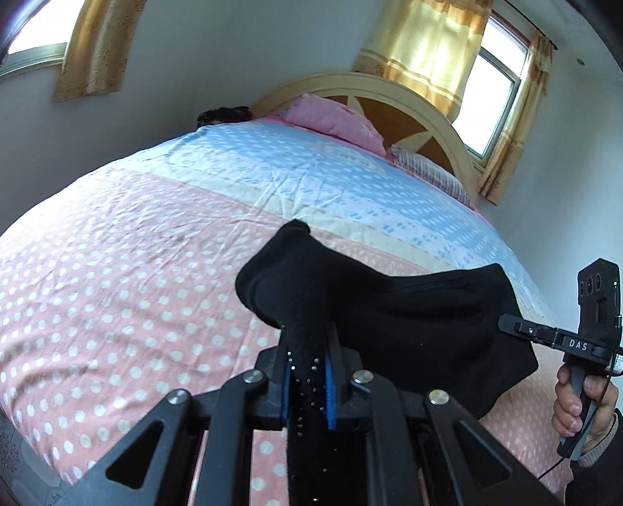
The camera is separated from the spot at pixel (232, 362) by 0.2 m.
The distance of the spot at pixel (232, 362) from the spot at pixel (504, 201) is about 2.4 m.
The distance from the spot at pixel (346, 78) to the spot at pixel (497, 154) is 1.3 m.
